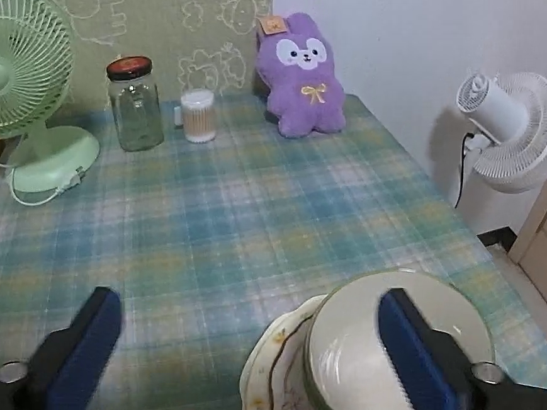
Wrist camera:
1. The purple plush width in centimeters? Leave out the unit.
13
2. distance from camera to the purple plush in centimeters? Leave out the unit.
61
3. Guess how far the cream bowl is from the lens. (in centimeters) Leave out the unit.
22
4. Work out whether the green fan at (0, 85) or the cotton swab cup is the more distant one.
cotton swab cup
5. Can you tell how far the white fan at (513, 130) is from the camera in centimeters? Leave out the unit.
68
